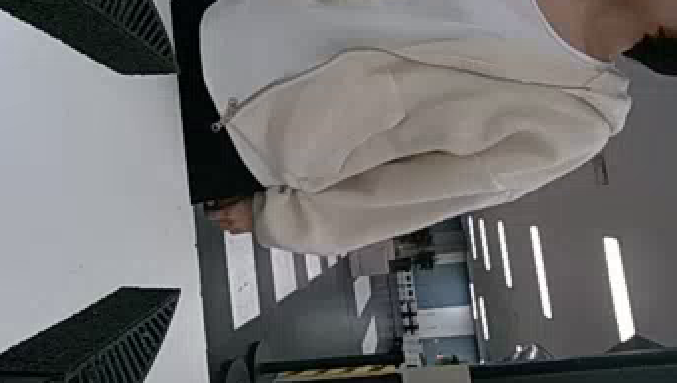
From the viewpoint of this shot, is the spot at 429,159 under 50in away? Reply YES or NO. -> YES
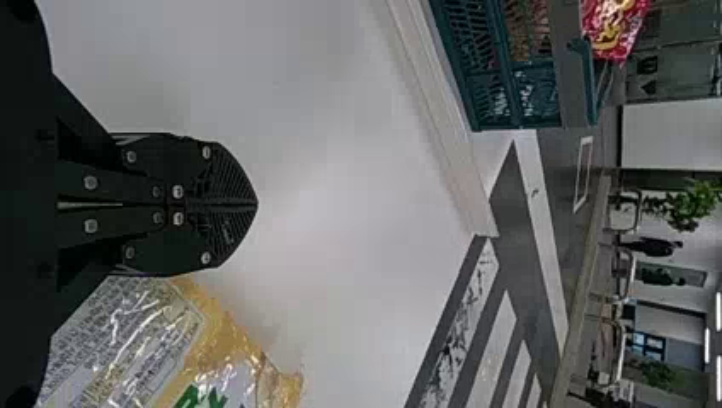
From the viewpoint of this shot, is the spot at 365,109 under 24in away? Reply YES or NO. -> YES
